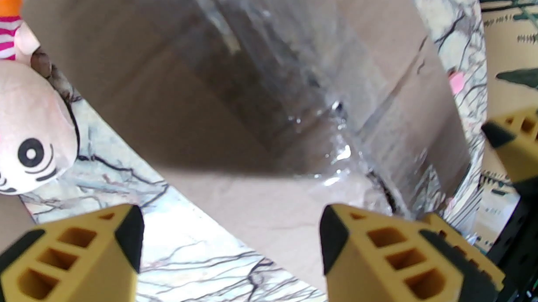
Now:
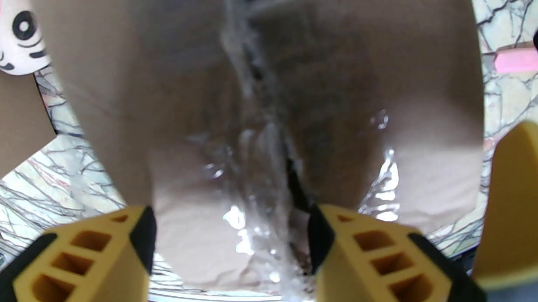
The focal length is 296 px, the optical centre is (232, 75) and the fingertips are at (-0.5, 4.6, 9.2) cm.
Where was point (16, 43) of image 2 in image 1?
[23, 170]
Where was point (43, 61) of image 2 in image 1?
[47, 182]
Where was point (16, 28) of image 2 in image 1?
[22, 156]
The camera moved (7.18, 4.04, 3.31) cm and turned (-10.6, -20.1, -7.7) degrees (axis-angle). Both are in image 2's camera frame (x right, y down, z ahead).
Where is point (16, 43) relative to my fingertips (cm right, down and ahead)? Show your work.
Match in image 1: (23, 170)
Lens distortion: small
Without the rotation = (23, 170) rotated by (10.6, 20.1, 7.7) degrees = (151, 85)
Disparity in x = 151 − 16 = 135 px
Pixels from centre = 151 − 232 = -81 px
Depth = (focal length × move right − pixels from centre × move ahead) / disparity = (296 × 7.18 − (-81) × 3.31) / 135 = (2125.28 − (-268.11)) / 135 = 2393.39 / 135 = 17.7 cm
Right of the camera ≈ -16.7 cm
Down from the camera ≈ -2.5 cm
From the fingertips = (right, down, depth) − fingertips = (-16.7, -2.5, 17.7) − (-0.5, 4.6, 9.2) = (-16.2, -7.1, 8.5) cm
If I closed now, would that point be between the fingertips? no
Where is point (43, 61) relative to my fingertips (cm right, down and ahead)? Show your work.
Match in image 1: (47, 182)
Lens distortion: small
Without the rotation = (47, 182) rotated by (10.6, 20.1, 7.7) degrees = (167, 98)
Disparity in x = 167 − 43 = 124 px
Pixels from centre = 167 − 232 = -65 px
Depth = (focal length × move right − pixels from centre × move ahead) / disparity = (296 × 7.18 − (-65) × 3.31) / 124 = (2125.28 − (-215.15)) / 124 = 2340.43 / 124 = 18.9 cm
Right of the camera ≈ -14.5 cm
Down from the camera ≈ -1.1 cm
From the fingertips = (right, down, depth) − fingertips = (-14.5, -1.1, 18.9) − (-0.5, 4.6, 9.2) = (-14.0, -5.7, 9.7) cm
If I closed now, would that point be between the fingertips? no
